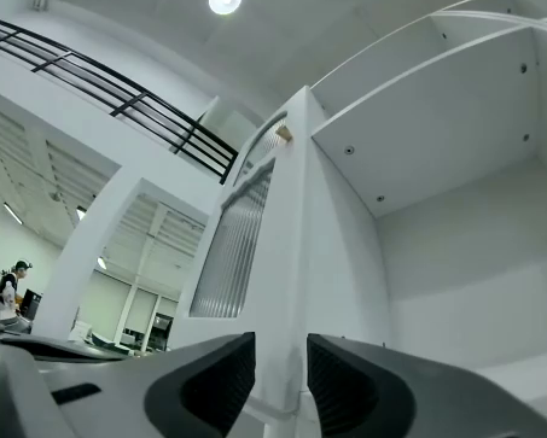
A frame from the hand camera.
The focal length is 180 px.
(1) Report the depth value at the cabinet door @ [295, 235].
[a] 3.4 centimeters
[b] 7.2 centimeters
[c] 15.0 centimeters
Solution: c
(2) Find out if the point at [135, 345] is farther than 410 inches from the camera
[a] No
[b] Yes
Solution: a
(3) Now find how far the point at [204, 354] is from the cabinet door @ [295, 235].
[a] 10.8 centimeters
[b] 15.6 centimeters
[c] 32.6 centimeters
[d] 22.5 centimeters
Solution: a
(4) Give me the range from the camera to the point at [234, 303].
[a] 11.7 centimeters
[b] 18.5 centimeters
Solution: b
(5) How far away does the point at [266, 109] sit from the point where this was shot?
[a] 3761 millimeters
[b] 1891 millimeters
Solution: a
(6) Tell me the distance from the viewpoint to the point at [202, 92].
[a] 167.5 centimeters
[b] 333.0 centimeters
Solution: b
